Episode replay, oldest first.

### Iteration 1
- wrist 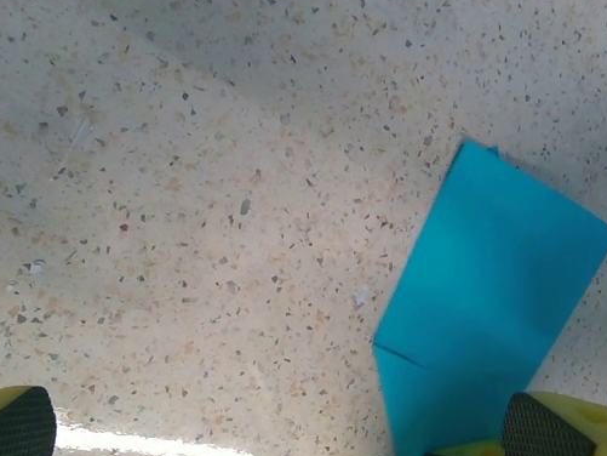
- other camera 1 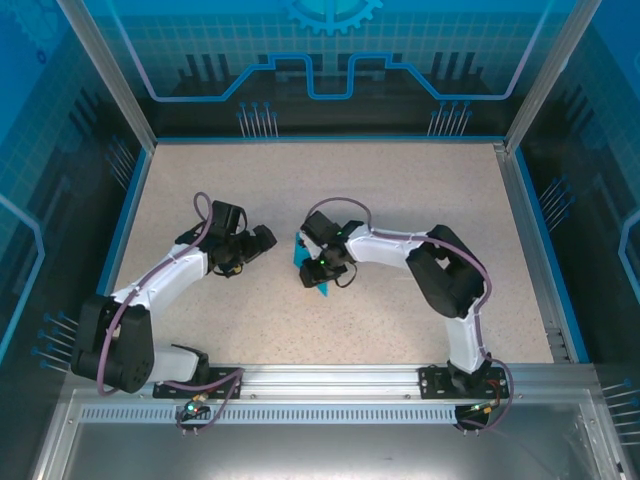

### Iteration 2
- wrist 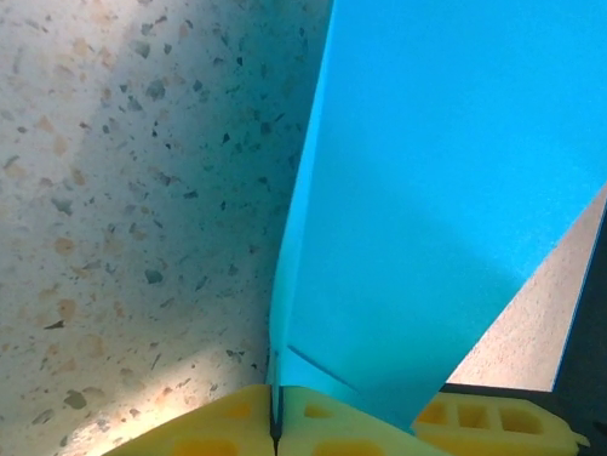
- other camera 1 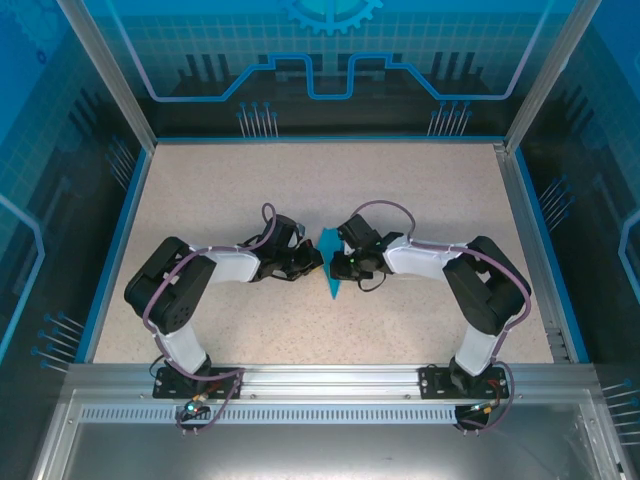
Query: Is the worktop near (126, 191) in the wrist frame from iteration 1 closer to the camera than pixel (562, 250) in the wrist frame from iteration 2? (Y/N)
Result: Y
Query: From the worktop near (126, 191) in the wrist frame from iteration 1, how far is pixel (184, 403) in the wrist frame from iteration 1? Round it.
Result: 8 centimetres
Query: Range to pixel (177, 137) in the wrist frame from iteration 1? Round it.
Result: 15 centimetres
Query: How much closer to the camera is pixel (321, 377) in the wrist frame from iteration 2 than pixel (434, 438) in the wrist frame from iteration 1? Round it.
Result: 11 centimetres
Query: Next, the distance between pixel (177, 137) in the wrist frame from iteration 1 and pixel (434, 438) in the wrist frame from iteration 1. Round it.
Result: 19 centimetres
